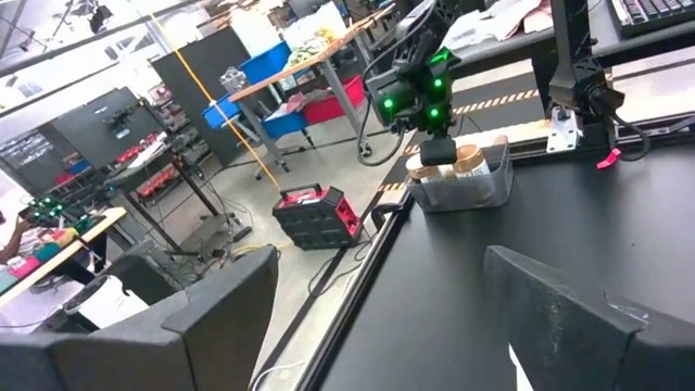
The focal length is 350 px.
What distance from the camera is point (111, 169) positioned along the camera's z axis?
2.777m

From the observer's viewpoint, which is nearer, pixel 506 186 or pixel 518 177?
pixel 506 186

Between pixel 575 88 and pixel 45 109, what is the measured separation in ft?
16.368

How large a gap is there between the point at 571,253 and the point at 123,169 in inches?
124.53

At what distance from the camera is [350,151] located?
3.596 m

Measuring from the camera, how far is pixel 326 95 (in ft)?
10.942

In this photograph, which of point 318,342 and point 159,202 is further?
point 159,202

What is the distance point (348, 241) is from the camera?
2243 millimetres

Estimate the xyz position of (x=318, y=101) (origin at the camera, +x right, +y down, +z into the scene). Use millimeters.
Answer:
(-303, -920, 3333)

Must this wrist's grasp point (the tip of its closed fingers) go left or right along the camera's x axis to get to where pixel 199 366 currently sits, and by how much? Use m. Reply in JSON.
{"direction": "left", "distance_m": 0.037}

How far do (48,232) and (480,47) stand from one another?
109.96 inches

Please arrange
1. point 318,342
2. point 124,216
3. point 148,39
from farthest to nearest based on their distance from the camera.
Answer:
point 148,39 > point 124,216 > point 318,342

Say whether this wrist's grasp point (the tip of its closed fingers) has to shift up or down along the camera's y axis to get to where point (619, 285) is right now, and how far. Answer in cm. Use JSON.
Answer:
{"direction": "down", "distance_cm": 9.0}

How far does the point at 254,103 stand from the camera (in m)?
3.617

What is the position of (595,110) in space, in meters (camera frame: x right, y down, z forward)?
(0.419, -0.151, 0.596)

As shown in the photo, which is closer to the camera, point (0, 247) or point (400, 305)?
point (400, 305)

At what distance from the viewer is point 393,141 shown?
10.761 feet

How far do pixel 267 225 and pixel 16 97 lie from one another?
311.6cm

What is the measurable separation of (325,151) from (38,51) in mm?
3322

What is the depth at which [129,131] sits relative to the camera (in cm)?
277.9

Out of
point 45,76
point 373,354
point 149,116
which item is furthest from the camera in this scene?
point 45,76

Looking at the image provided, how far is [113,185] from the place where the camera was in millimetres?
2756

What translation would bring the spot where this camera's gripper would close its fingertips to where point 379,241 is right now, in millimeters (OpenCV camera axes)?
(49, 69, 617)

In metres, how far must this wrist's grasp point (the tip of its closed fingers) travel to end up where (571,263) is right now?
0.496

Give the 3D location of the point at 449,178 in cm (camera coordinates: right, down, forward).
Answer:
(18.5, -3.8, 66.1)

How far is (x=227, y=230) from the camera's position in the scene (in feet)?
10.894

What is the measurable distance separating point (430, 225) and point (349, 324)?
0.830 feet
